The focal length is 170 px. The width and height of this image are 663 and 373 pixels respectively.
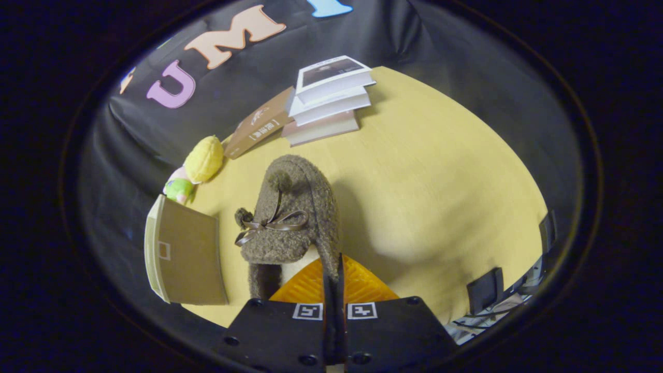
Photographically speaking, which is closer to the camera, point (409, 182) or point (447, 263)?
point (447, 263)

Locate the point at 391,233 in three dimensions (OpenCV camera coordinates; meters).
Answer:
(0.081, 0.067, 0.233)

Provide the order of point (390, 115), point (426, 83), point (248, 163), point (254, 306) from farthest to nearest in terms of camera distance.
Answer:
point (426, 83)
point (248, 163)
point (390, 115)
point (254, 306)

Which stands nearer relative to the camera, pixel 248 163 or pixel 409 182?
pixel 409 182

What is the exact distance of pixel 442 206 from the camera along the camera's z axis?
0.726 feet

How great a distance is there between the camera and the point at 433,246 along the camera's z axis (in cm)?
20.1

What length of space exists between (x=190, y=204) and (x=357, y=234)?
2.124ft

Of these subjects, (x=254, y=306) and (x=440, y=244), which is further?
(x=440, y=244)

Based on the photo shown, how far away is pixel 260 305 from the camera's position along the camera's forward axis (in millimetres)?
63

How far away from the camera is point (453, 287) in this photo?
0.525 ft

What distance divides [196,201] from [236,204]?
11.19 inches

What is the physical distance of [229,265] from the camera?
308 millimetres

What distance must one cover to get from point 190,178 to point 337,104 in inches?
21.12

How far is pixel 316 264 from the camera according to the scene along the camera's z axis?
0.418ft

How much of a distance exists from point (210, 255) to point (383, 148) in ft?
1.530

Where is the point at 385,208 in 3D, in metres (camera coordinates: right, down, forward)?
(0.076, 0.027, 0.253)

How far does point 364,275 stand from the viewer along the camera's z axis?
0.108 m

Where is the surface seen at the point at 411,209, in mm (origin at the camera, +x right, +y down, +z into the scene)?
(114, 28, 238)

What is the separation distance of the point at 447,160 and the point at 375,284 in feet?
0.863

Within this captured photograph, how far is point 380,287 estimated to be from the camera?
0.091 meters

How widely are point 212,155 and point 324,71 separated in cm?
44.3

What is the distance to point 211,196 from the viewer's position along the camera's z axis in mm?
440

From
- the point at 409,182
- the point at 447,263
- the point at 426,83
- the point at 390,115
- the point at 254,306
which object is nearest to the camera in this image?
the point at 254,306
